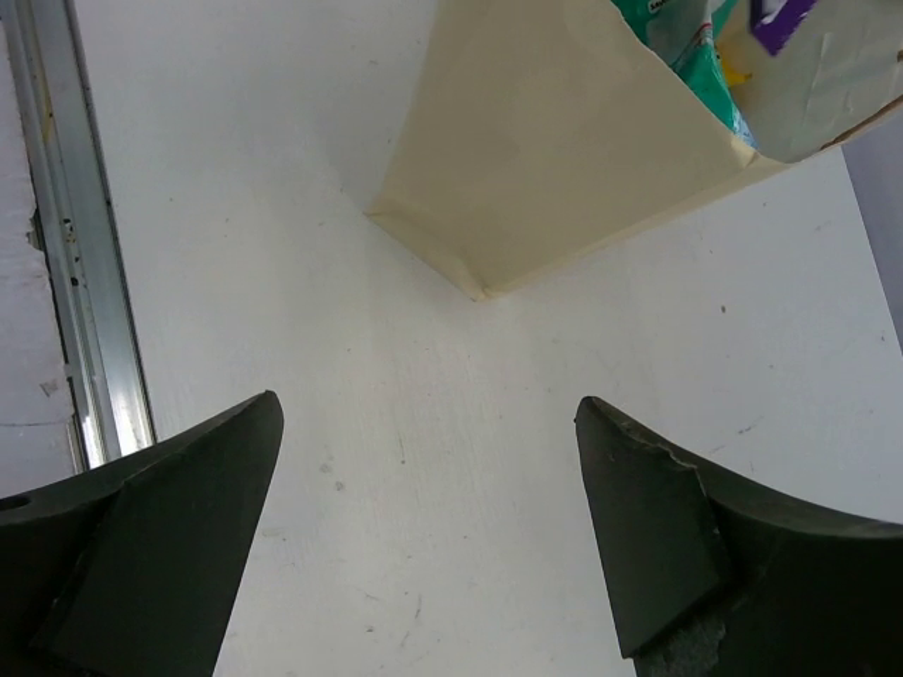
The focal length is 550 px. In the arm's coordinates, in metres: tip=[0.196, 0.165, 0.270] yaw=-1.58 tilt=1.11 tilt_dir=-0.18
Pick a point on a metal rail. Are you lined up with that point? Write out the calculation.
Metal rail: pixel (71, 284)
Where the gripper would land if lowered straight down: (325, 436)
Error right in the image ≈ -0.168 m
Error up in the image ≈ 0.095 m
Image right, in the arm's axes = (cos(yaw), sin(yaw)) = (cos(-1.58), sin(-1.58)) = (-0.009, -1.000)
Image up, in the arm's axes = (-sin(yaw), cos(yaw)) = (1.000, -0.009)
Move = error right × image right + error up × image up = -0.168 × (-0.009, -1.000) + 0.095 × (1.000, -0.009) = (0.097, 0.167) m
New position = tip + move = (0.196, 0.165) + (0.097, 0.167) = (0.293, 0.332) m
Length of the move = √(0.097² + 0.167²) = 0.193 m
Lined up (within 0.02 m)? 0.193 ≥ 0.02, so no
